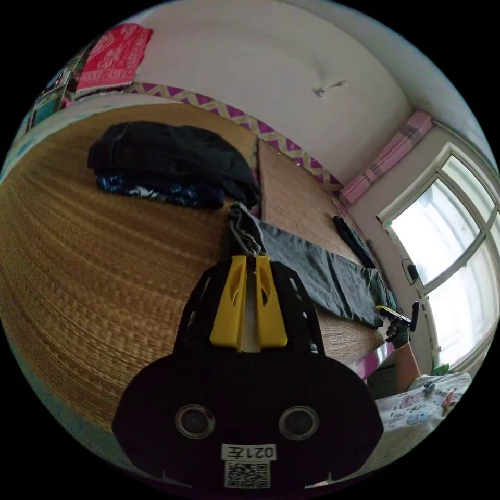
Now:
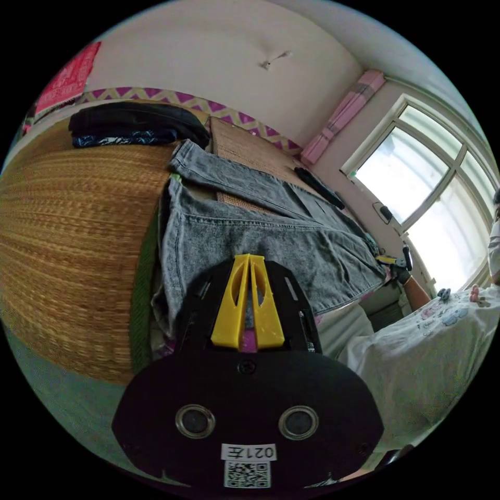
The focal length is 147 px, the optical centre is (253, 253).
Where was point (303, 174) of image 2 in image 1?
[342, 227]
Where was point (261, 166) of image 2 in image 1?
[305, 229]
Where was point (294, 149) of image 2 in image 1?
[334, 185]
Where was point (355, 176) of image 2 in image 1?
[391, 226]
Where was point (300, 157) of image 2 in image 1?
[339, 194]
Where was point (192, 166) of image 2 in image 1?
hidden
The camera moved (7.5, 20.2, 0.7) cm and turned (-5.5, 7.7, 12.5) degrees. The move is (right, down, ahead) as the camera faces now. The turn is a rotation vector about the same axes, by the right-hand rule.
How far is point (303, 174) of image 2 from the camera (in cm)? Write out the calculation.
Match in image 1: (342, 227)
Lens distortion: too large to triangulate
Depth ≈ 91.4 cm
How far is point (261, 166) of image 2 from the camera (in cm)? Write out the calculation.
Match in image 1: (305, 229)
Lens distortion: too large to triangulate
Depth ≈ 60.6 cm
